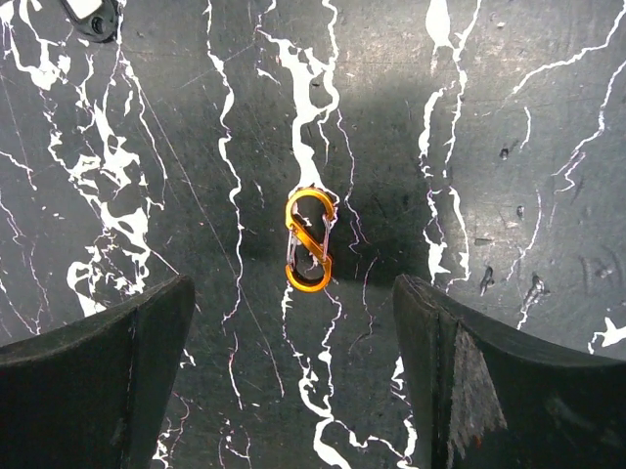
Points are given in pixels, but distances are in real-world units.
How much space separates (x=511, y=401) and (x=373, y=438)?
17.5 cm

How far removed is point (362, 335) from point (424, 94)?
11.8cm

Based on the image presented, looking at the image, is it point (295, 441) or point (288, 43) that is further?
point (295, 441)

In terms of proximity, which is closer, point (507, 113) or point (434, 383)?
point (434, 383)

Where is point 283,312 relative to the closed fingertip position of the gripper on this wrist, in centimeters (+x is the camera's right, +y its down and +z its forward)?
(-0.8, 2.2, 5.2)

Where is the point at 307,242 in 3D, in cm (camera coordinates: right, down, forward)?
(-0.3, 0.2, 18.0)

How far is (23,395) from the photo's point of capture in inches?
2.30

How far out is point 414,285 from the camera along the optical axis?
5.00 inches

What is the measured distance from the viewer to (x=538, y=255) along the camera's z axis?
0.546 feet

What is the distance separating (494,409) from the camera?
0.071 m

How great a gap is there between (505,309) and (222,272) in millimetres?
139

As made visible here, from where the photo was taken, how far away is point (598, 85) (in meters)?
0.142

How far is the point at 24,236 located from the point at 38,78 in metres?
0.090

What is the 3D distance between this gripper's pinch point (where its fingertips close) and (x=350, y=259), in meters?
0.044

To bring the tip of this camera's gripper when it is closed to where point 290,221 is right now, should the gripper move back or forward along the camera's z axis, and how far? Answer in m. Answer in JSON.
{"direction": "forward", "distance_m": 0.031}

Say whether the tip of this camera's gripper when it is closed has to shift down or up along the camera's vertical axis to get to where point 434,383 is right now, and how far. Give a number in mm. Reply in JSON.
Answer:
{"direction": "down", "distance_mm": 22}

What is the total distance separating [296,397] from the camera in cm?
21.9

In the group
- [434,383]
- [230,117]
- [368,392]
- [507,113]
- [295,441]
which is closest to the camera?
[434,383]

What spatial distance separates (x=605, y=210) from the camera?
6.12 inches

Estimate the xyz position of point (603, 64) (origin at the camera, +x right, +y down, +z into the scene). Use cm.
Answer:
(10.7, -6.4, 14.0)

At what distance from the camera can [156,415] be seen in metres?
0.110

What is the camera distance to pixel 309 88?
0.162 m

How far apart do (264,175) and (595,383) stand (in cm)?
15.1

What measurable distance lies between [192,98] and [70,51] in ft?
0.206

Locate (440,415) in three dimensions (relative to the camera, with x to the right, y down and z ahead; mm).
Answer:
(33, 46, 99)

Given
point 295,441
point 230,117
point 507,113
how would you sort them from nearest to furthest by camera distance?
1. point 507,113
2. point 230,117
3. point 295,441

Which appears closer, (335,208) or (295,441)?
(335,208)
